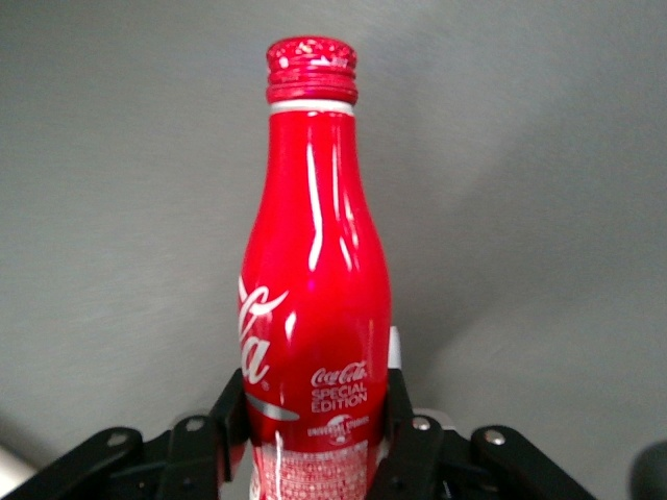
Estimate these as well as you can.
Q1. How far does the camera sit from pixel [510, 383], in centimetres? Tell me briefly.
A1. From the lens, pixel [510, 383] is about 19 centimetres away.

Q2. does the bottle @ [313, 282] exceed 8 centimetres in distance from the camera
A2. Yes

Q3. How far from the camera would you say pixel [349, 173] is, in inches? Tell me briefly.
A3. In camera coordinates, pixel [349, 173] has a depth of 4 inches.

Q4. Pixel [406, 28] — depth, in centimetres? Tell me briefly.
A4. The range from the camera to pixel [406, 28] is 17 centimetres.

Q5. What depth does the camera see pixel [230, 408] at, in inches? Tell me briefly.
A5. In this image, the depth of pixel [230, 408] is roughly 5 inches.

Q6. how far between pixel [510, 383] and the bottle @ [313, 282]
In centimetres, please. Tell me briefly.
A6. The real-world distance between pixel [510, 383] and the bottle @ [313, 282] is approximately 13 centimetres.

